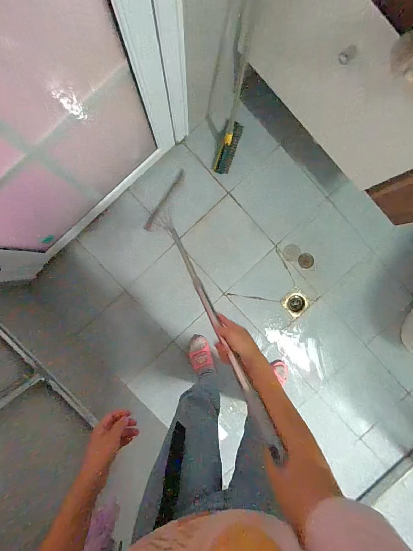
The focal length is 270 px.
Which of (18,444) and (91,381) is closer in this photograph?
(18,444)

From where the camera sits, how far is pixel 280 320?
1.216 metres

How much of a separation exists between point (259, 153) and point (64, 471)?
1328 mm

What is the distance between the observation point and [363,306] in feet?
4.057

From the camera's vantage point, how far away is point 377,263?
118.8 cm

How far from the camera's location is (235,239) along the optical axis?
46.29 inches

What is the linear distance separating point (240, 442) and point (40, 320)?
0.847 metres

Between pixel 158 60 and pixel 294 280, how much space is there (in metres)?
0.923

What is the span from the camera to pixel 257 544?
9.80 inches

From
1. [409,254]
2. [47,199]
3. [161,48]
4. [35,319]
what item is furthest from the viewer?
[409,254]

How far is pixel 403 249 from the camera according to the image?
1171 mm

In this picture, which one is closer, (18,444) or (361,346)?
(18,444)

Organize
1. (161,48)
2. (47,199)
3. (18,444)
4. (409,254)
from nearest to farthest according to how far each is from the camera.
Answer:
(161,48) < (18,444) < (47,199) < (409,254)

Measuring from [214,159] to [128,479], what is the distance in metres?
1.361

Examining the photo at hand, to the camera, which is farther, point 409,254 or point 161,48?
point 409,254

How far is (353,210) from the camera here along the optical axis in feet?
3.696

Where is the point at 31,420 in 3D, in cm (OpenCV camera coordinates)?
(-47.7, 39.7, 74.3)

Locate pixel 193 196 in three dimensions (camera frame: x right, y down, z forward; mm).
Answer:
(-59, -352, 1204)

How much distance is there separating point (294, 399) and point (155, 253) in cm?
89.6

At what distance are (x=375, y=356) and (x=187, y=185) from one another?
1172mm

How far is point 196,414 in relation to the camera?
0.789 m

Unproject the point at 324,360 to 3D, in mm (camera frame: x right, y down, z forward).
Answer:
(541, 389, 1243)

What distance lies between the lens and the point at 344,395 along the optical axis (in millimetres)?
1268
